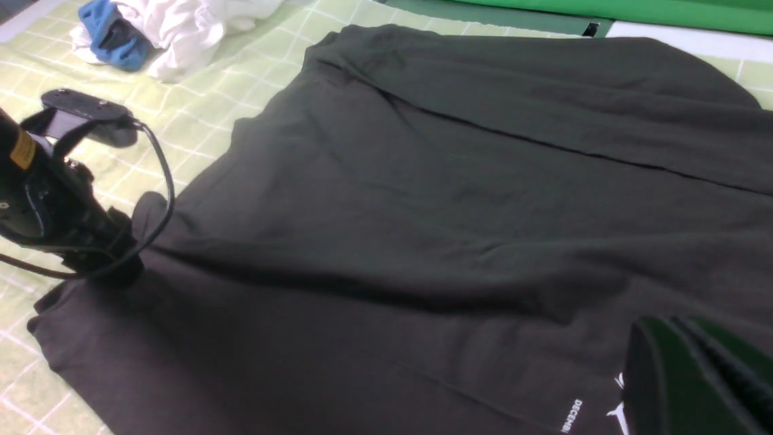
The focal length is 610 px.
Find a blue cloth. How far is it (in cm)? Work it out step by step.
Pixel: (119, 43)
Endpoints: (93, 51), (129, 23)
Apparent size = √((129 − 93)² + (51 − 23)²) = 46 px
Actual size ≈ 5.4 cm
Depth = focal length × actual size / apparent size = 610 × 5.4 / 46 = 71.6 cm
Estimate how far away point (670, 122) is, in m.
0.549
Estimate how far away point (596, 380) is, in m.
0.405
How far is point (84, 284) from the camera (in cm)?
52.5
